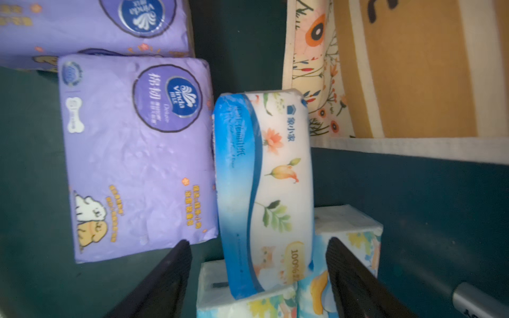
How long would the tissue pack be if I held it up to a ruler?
13.1 centimetres

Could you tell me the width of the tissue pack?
6.7 centimetres

